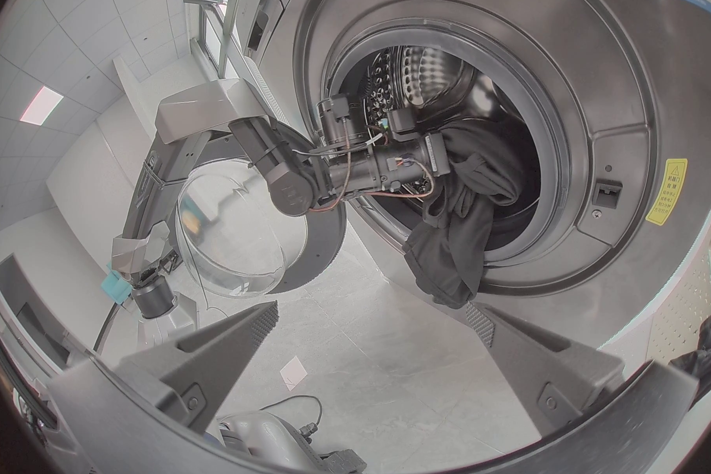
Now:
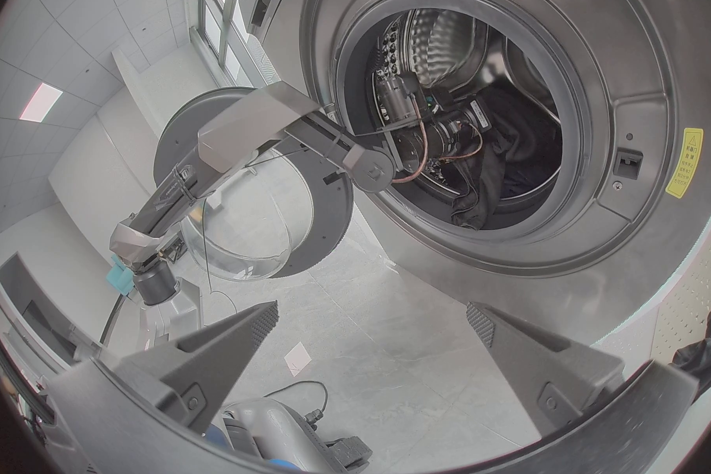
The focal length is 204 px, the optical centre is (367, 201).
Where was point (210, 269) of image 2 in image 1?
[206, 284]
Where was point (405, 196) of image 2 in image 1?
[393, 215]
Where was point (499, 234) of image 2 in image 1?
[484, 256]
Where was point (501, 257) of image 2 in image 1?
[488, 277]
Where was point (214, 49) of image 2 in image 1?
[214, 61]
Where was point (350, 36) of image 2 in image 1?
[339, 68]
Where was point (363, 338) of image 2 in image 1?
[357, 353]
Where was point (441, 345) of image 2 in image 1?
[434, 360]
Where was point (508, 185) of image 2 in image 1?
[492, 210]
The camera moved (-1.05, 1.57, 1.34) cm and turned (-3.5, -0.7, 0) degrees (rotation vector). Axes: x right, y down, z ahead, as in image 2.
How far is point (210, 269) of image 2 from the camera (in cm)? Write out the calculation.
Same point in image 1: (206, 284)
Lens distortion: too large to triangulate
Depth by eye ≈ 34.1 cm
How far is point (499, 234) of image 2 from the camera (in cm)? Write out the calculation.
Same point in image 1: (484, 256)
Lens distortion: too large to triangulate
Depth by eye ≈ 23.4 cm
